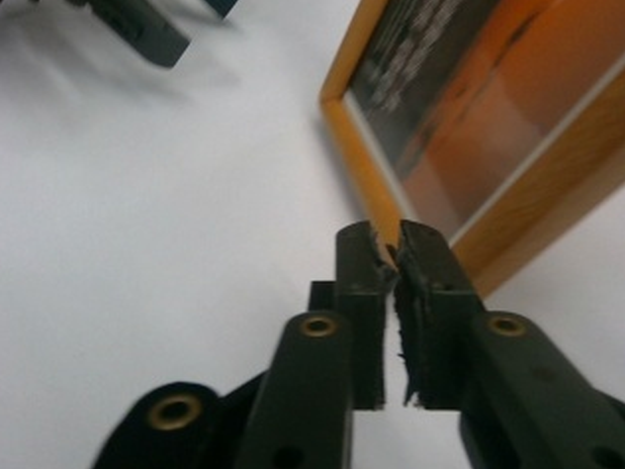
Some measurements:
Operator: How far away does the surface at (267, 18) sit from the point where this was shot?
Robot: 262mm.
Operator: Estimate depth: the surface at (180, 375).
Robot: 151mm.
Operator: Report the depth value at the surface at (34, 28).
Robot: 263mm.
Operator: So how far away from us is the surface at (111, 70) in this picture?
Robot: 241mm.
